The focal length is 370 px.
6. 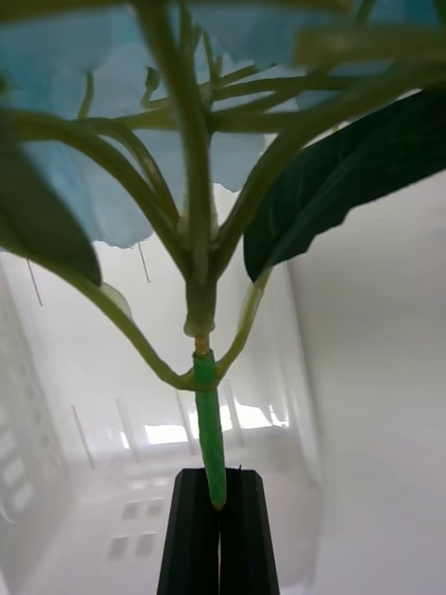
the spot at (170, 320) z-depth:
34 cm
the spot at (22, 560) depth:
31 cm
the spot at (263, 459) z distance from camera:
36 cm
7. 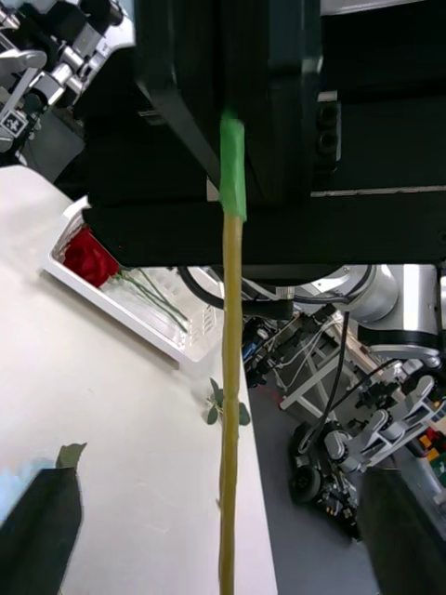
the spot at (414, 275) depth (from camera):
42 cm
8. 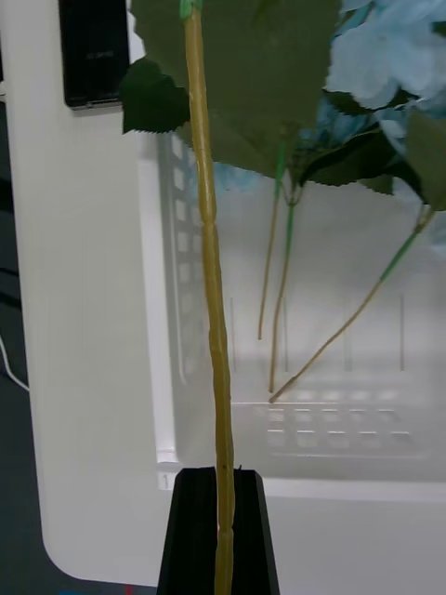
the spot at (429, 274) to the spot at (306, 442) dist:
19 cm
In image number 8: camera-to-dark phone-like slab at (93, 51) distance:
36 cm
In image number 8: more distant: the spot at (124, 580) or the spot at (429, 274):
The spot at (124, 580)
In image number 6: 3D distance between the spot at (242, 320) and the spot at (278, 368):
6 cm
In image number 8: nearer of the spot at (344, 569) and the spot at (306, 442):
The spot at (306, 442)
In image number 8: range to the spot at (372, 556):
37 cm
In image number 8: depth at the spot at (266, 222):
35 cm
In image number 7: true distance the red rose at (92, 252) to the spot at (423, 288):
51 cm
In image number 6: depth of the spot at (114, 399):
36 cm
